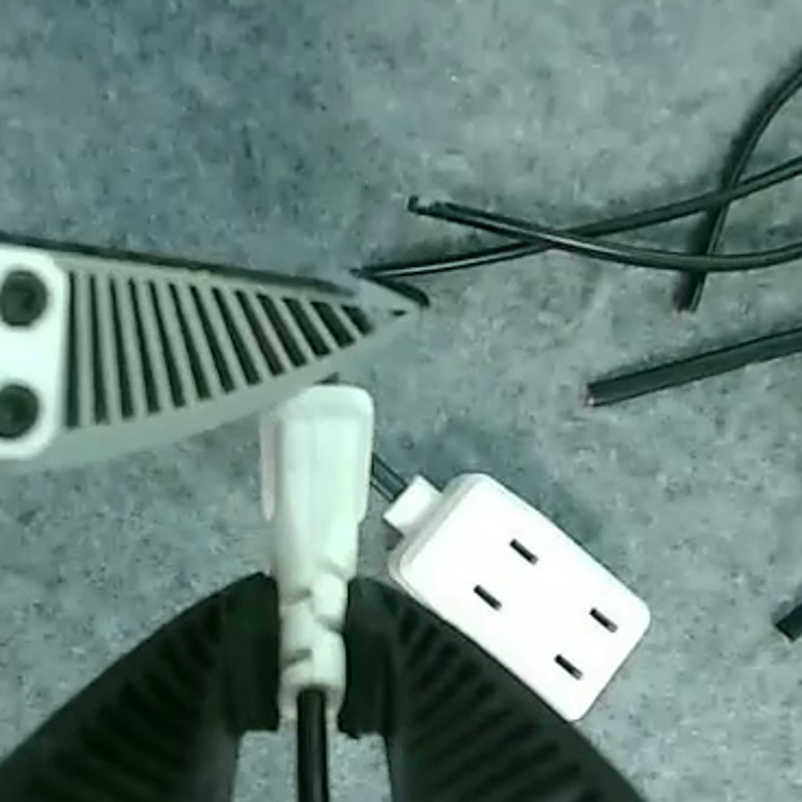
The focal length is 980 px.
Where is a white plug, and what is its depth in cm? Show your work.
Position in the image: (483, 559)
Opposite edges: (402, 495), (617, 668)
Size in pixels = √((617 - 402)² + (668 - 495)²) = 276 px
Physical size ≈ 5.5 cm
Distance = focal length × physical size / size in pixels = 980 × 5.5 / 276 = 19.5 cm
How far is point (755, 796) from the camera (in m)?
0.216
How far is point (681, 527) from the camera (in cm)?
21.7
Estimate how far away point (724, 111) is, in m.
0.220
